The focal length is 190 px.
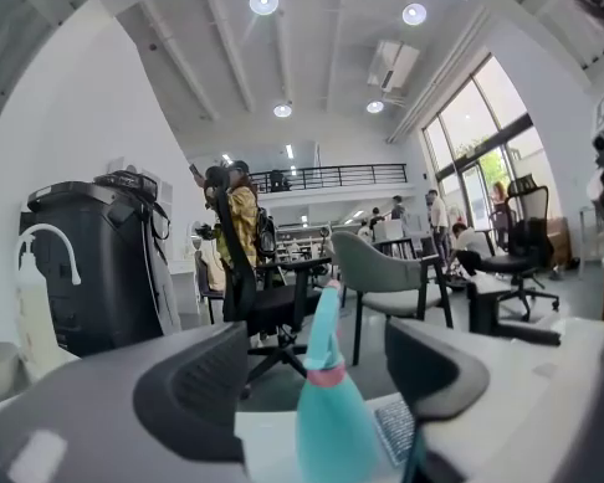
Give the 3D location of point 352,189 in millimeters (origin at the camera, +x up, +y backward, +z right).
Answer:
(1808, -6163, 1736)

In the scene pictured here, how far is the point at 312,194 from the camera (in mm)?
6219

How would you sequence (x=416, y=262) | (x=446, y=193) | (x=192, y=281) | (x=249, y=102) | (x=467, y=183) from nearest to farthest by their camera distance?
(x=416, y=262), (x=192, y=281), (x=467, y=183), (x=446, y=193), (x=249, y=102)

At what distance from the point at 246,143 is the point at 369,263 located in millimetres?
7197

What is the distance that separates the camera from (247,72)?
4.53 m

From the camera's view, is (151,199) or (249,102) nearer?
(151,199)

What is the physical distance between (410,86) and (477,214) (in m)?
4.39

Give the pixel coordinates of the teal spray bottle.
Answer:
(331, 409)

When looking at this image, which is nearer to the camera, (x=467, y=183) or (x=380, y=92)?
(x=467, y=183)

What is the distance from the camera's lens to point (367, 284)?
2.433ft

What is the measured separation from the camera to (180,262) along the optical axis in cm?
226.4

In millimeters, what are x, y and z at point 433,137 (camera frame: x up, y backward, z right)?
(3438, -4813, 4320)

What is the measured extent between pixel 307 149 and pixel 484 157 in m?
5.63

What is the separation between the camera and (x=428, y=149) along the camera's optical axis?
5084 millimetres

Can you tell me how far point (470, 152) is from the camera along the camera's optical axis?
3432 mm

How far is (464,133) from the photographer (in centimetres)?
354.7

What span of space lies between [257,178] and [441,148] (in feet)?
21.13

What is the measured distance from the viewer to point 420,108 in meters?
4.30
